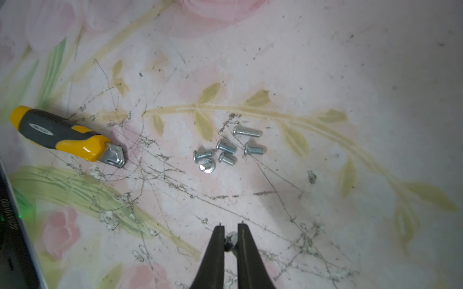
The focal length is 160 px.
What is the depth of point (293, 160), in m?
0.129
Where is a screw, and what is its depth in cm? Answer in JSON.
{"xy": [240, 130], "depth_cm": 13.8}
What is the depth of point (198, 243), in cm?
14.8
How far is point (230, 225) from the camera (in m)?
0.140
